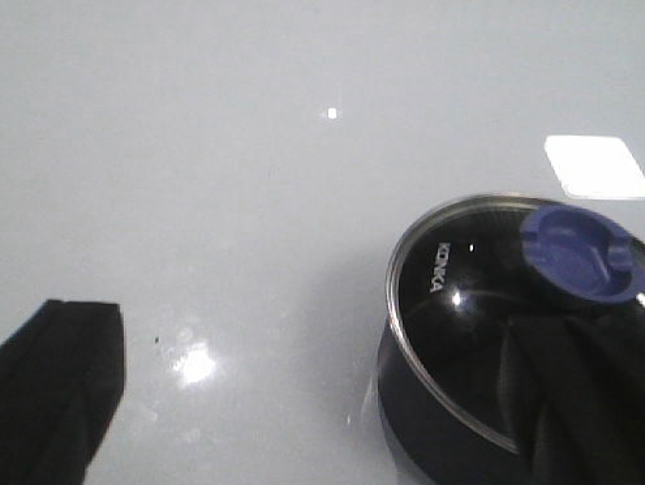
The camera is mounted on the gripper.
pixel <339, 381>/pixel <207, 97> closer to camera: Pixel <339, 381>.
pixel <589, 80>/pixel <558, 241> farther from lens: Pixel <589, 80>.
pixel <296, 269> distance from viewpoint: 18.0 inches.
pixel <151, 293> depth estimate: 17.2 inches.
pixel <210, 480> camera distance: 14.1 inches.
